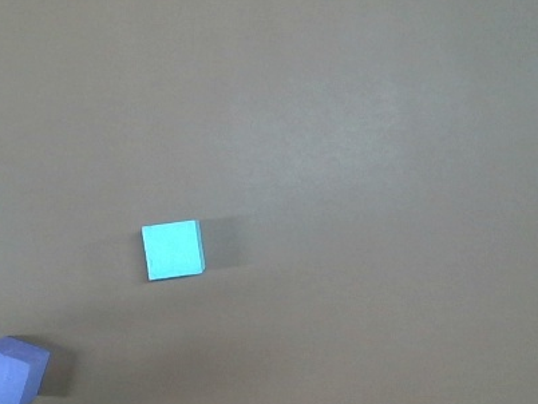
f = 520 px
Prompt: A bar sliding in from the right side of the image would reach which one last, the cyan cube at (171, 244) or the purple block at (11, 365)? Format: JSON
Response: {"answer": "the purple block"}

Prompt: Of the two upright gridlines in a rule-of-thirds overlay, which one, right or left, is more distant from the purple block at (11, 365)? Format: JSON
Response: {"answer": "right"}

